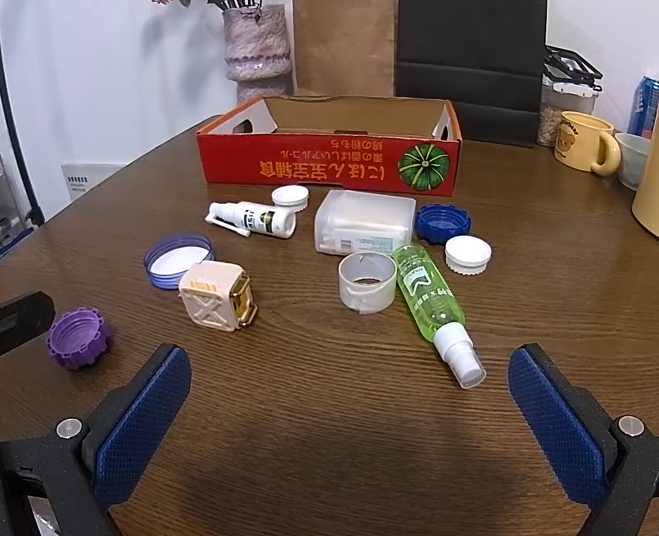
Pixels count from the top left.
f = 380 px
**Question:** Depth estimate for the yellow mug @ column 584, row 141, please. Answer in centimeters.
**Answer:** 46.7

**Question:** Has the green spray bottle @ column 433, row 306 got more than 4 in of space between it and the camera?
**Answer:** Yep.

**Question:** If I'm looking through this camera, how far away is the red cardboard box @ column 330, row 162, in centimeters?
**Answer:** 43.2

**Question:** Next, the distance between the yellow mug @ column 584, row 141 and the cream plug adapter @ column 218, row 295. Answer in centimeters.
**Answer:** 55.2

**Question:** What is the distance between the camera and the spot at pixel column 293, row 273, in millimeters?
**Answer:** 326

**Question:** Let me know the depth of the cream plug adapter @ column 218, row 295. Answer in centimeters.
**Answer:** 25.1

